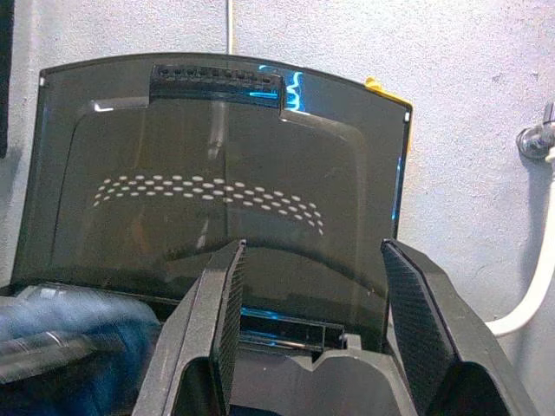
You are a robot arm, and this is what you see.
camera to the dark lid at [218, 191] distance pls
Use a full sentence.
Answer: The depth of the dark lid at [218, 191] is 15.5 inches.
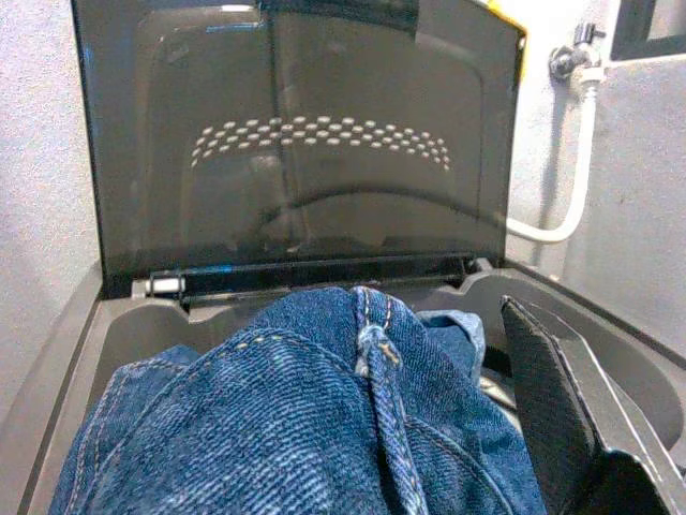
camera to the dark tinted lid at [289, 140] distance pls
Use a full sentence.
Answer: The depth of the dark tinted lid at [289, 140] is 16.2 inches.
